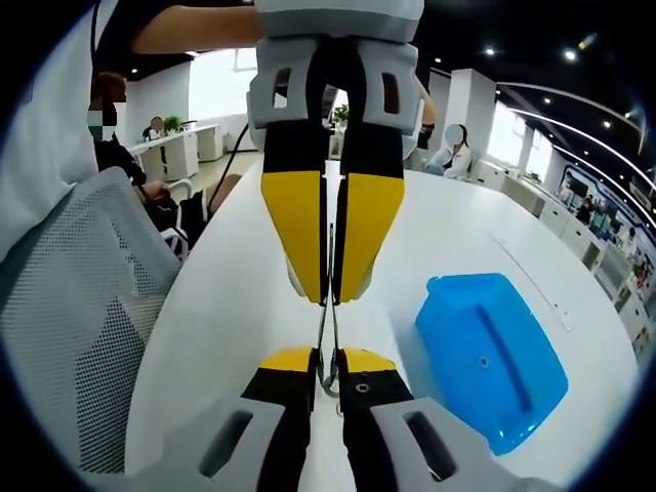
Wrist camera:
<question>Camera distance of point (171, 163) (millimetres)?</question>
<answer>around 2494 millimetres</answer>
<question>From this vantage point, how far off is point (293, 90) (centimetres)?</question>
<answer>around 6.8 centimetres</answer>
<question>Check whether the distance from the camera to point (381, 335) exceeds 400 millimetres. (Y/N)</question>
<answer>N</answer>
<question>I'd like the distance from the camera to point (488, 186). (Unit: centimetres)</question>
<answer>around 253.8 centimetres</answer>
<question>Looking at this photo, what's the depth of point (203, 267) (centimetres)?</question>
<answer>around 23.2 centimetres</answer>
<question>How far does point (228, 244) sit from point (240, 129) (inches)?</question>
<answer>around 179.7 inches</answer>
